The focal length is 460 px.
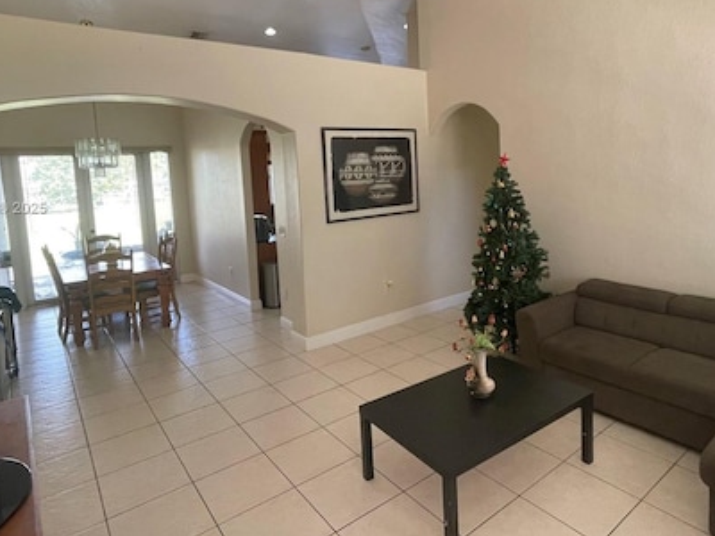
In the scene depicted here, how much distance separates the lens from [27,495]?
6.69 ft

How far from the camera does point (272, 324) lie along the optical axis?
549 cm

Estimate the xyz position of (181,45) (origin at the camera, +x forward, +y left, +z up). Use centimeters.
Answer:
(353, 136, 175)

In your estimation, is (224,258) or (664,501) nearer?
(664,501)

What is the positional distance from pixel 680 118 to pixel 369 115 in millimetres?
2725

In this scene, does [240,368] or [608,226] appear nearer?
[608,226]

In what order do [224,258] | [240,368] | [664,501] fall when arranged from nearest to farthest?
[664,501], [240,368], [224,258]

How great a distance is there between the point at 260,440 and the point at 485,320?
204cm

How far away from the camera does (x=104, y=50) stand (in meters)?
3.25

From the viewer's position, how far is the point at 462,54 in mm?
4428

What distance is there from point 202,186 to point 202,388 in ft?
12.8

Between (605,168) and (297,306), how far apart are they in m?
3.07

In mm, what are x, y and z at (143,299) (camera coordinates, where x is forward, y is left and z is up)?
(5551, 2394, -300)

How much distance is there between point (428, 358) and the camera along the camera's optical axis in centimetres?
428

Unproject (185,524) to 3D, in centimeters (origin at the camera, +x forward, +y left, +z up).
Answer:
(257, 84, -124)

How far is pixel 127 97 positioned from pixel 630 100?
3793 mm

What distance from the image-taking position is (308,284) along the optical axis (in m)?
4.55

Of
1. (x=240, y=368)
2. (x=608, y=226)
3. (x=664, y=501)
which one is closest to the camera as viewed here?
(x=664, y=501)

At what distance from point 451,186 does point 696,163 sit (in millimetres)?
2684

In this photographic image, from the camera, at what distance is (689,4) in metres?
2.81

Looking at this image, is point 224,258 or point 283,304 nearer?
point 283,304

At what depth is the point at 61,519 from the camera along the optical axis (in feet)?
8.78

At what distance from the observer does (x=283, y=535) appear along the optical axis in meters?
2.44
